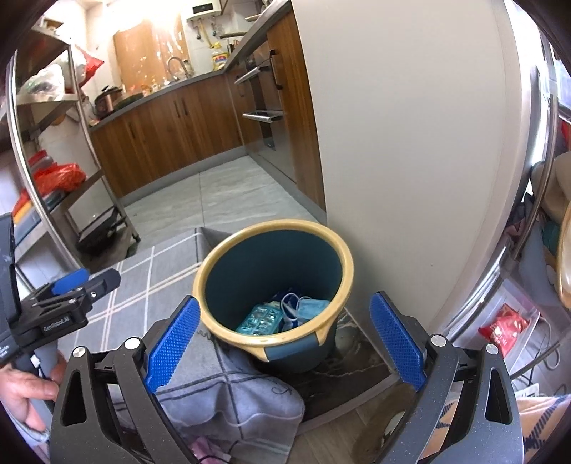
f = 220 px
Estimate the distance between the camera and the teal blister pack seen at (259, 318).

Estimated at 16.1 inches.

Any idea how far the teal blister pack seen at (259, 318) is from the blue face mask seen at (312, 309)?

It comes to 4.3 inches.

Tell me how far into the scene pixel (398, 130) sits, measured from the camera.

Pixel (398, 130) sits about 7.3 inches away.

From the camera, how far is the bin seen at (271, 228)?

Looks like 17.2 inches.

Calculate the distance from the cream panel seen at (410, 143) to pixel (231, 94).

Somewhere around 67.9 inches.

the blue face mask seen at (312, 309) further from lens than the cream panel seen at (410, 143)

Yes.

